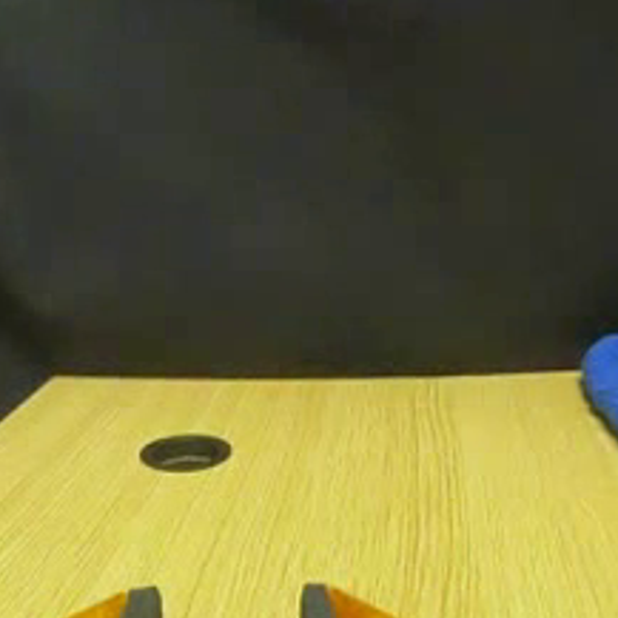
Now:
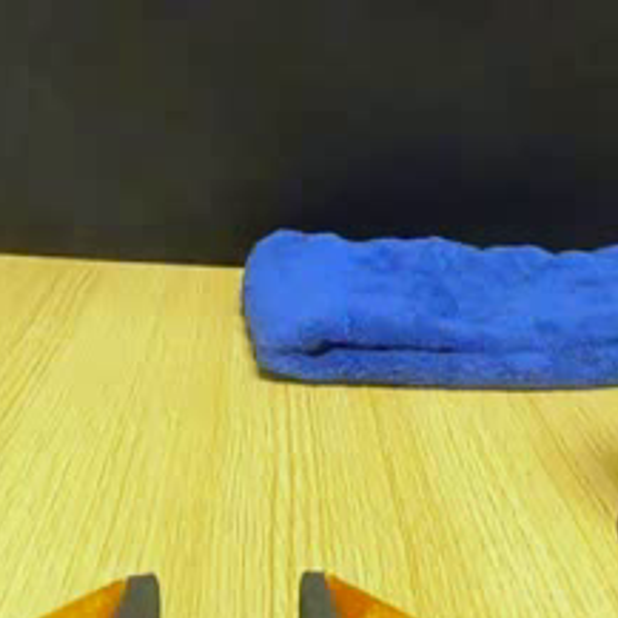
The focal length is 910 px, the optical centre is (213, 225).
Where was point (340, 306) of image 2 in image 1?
out of view
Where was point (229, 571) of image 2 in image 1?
out of view
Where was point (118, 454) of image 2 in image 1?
[573, 554]
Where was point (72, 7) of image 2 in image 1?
[416, 145]
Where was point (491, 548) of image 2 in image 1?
out of view
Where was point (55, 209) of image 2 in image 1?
[405, 330]
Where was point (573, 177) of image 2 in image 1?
out of view
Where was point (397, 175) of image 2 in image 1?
out of view
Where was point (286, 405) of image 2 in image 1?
out of view
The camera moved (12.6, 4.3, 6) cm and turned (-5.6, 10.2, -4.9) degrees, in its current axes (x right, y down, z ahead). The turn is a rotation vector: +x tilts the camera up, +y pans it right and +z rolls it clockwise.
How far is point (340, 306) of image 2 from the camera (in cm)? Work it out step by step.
Match in image 1: out of view, so can't triangulate
Depth by eye ≈ 47.9 cm
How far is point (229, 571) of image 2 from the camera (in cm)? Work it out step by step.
Match in image 1: out of view, so can't triangulate
Depth by eye ≈ 28.2 cm
